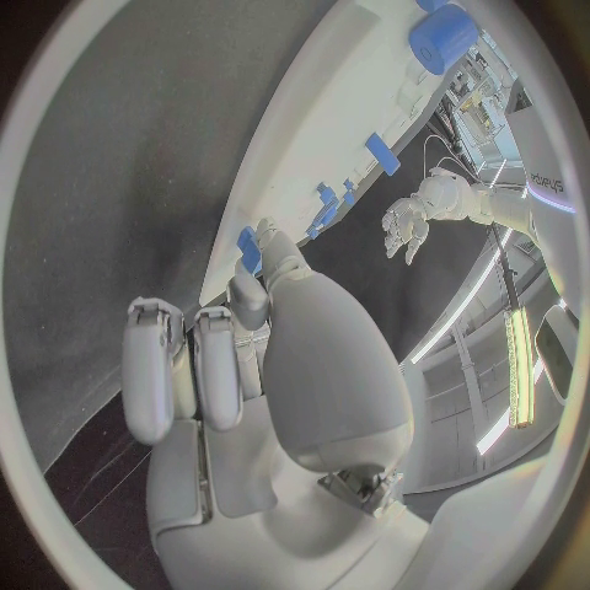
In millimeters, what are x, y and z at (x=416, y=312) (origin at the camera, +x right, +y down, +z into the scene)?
(988, 112, 1066)

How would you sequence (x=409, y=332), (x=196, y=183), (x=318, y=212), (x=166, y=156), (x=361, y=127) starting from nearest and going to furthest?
1. (x=166, y=156)
2. (x=196, y=183)
3. (x=361, y=127)
4. (x=318, y=212)
5. (x=409, y=332)

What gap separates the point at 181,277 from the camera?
0.359 ft

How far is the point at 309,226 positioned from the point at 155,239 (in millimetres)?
266

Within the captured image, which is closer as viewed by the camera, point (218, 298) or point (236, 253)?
point (236, 253)

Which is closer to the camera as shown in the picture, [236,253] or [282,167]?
[282,167]

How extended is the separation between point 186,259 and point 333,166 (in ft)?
0.434

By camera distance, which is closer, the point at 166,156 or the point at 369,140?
the point at 166,156

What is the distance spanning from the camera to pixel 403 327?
1117 millimetres

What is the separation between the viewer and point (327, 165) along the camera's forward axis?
113 millimetres

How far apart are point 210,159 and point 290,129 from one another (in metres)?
0.038

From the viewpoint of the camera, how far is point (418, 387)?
5.860 ft

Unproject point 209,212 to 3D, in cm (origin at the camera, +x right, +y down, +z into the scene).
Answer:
(-4.8, -4.0, 8.8)

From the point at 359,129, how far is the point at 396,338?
4.521ft

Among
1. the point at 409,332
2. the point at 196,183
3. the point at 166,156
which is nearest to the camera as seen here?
the point at 166,156

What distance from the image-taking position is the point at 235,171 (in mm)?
80

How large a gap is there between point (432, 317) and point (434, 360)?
4.907ft

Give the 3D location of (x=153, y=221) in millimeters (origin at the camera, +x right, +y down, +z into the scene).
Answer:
(-63, -27, 58)

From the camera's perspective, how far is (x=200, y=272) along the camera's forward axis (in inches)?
5.08

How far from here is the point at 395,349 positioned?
45.84 inches

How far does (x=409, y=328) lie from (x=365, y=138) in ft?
4.492

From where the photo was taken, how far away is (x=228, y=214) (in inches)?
3.86

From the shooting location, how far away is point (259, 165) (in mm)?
75
